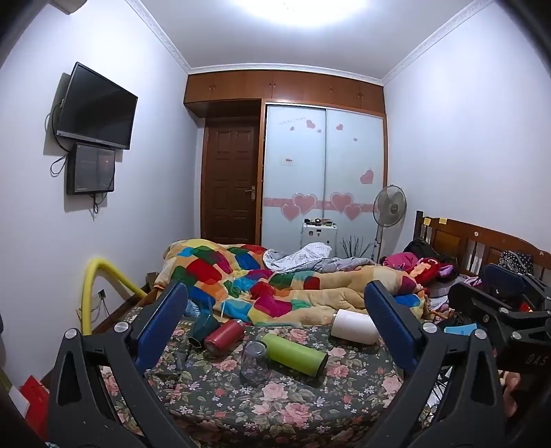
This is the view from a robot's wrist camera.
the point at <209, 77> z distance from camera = 7.0 feet
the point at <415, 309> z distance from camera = 2.4 feet
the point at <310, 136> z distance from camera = 7.5 feet
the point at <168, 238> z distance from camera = 7.2 feet
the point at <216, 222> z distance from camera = 10.1 feet
